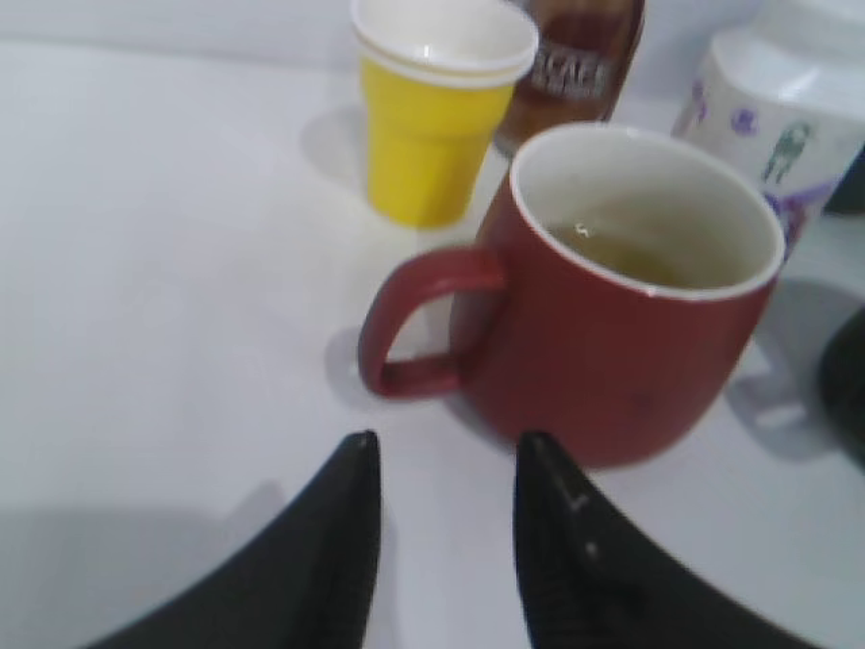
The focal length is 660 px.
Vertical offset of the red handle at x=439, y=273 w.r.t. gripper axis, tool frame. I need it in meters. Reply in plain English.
Shift 0.019 metres up to line up.

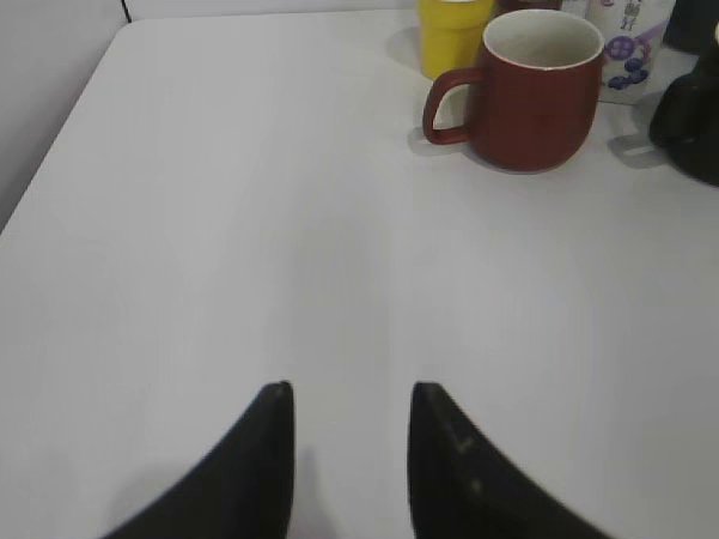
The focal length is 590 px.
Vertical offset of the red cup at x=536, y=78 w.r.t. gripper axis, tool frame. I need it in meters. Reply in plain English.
Shift 0.054 metres up to line up.

